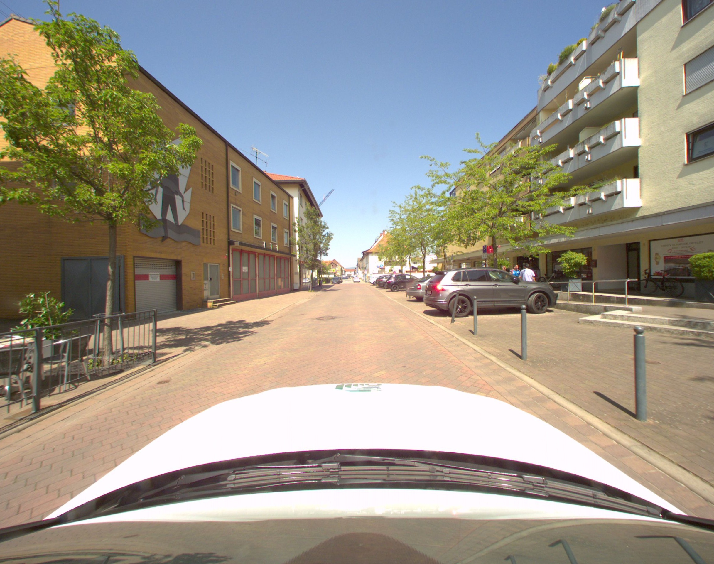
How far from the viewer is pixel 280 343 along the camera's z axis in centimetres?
695

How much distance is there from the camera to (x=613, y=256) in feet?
50.4

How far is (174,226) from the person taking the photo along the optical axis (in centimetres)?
1328

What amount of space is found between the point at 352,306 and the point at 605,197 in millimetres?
13342

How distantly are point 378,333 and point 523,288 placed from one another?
5.48m

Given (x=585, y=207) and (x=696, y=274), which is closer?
(x=696, y=274)

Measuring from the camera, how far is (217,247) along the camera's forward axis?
1657 centimetres

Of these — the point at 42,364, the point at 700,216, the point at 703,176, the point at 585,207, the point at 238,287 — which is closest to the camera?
the point at 42,364

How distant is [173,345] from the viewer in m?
6.91

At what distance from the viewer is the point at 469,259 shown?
1295 inches

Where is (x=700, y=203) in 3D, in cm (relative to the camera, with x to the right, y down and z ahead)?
(1287, -290, 1075)

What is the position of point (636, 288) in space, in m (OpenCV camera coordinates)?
(12.27, 0.29, 12.65)

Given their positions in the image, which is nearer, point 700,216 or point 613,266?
point 700,216

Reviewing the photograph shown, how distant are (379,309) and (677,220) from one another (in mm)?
10904

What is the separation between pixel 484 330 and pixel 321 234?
2413 cm

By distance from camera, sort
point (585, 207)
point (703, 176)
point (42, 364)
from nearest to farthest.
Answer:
point (42, 364), point (703, 176), point (585, 207)

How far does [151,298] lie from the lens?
1229 cm

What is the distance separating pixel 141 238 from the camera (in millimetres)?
11395

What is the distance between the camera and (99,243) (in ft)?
35.5

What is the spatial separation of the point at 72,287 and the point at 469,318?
14676mm

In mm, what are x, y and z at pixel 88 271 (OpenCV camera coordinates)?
(-10254, -394, 10751)

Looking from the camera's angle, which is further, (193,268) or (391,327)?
(193,268)

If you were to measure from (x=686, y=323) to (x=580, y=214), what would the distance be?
11.5 m
